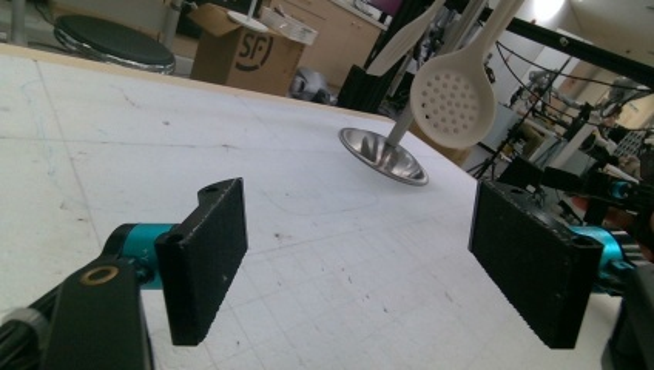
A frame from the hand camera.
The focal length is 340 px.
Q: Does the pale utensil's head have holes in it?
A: Yes, its rounded head is dotted with small holes.
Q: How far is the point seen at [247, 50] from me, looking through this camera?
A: 169.0 centimeters
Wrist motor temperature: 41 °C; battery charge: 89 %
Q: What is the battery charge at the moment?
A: The battery charge is 89 %.
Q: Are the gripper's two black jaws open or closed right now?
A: Open
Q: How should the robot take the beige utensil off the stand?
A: Grip its handle and lift it gently.
